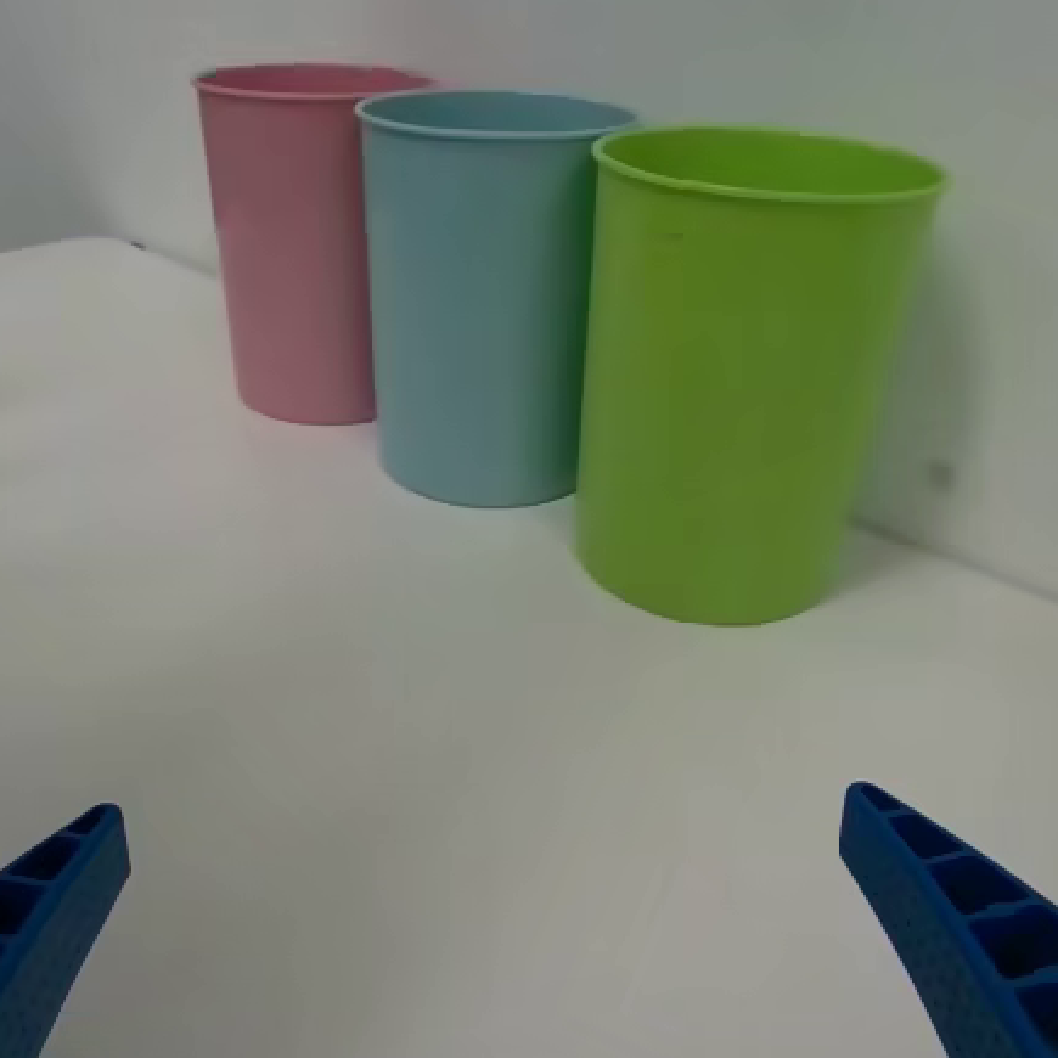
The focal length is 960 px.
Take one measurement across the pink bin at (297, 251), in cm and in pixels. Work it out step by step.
Actual size ~ 27.0 cm
Edges: (314, 64), (314, 424)
Size in pixels = 424 - 64 = 360 px
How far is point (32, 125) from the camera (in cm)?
112.3
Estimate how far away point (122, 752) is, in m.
0.415
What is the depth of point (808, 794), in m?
0.407
